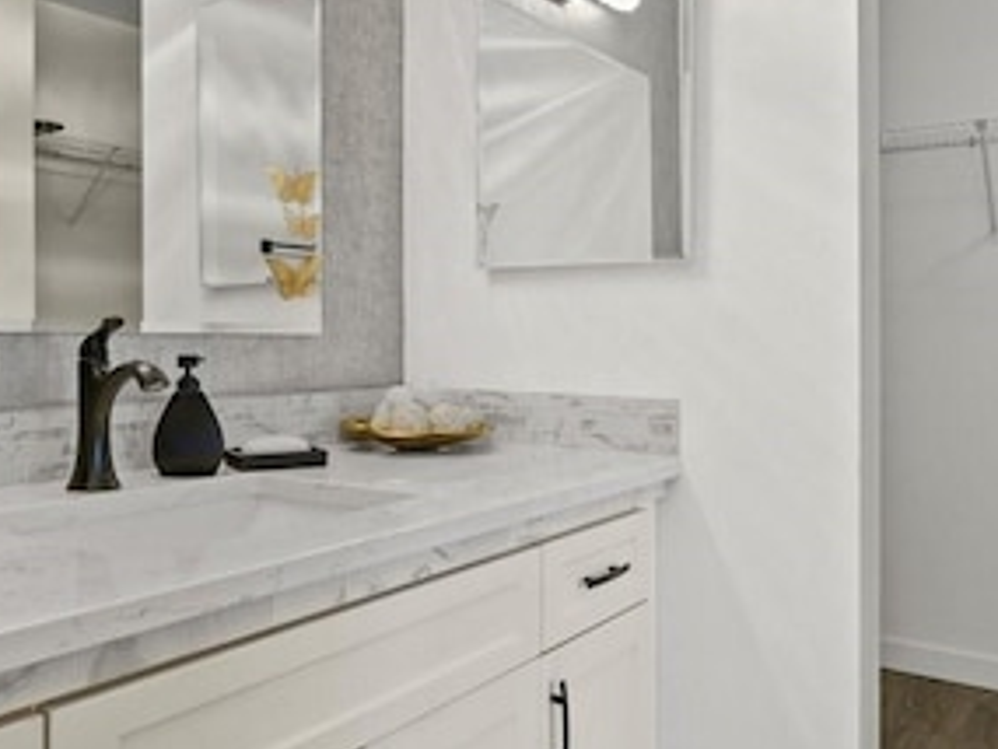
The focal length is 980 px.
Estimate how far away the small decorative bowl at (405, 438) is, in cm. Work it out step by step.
Edges: (339, 431), (489, 431)
Actual size ≈ 26.9 cm
Apparent size = 489 − 339 = 150 px
Depth = focal length × actual size / apparent size = 980 × 26.9 / 150 = 175.7 cm
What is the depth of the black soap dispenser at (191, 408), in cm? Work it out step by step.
Edges: (188, 354), (188, 478)
Actual size ≈ 19.2 cm
Apparent size = 478 − 354 = 124 px
Depth = focal length × actual size / apparent size = 980 × 19.2 / 124 = 151.7 cm
